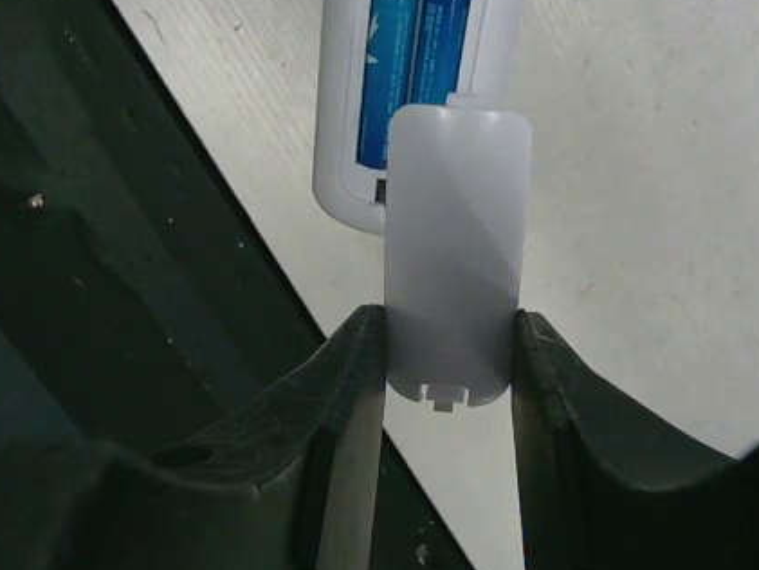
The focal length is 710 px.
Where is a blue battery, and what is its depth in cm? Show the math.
Location: (395, 2)
Endpoints: (364, 73), (409, 78)
Apparent span = √((409 − 364)² + (78 − 73)²) = 45 px
True span ≈ 1.0 cm
Distance from the camera = focal length × true span ÷ apparent span = 710 × 1.0 ÷ 45 = 15.8 cm
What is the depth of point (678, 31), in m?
0.322
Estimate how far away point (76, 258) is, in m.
0.339
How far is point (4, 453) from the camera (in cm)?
3.4
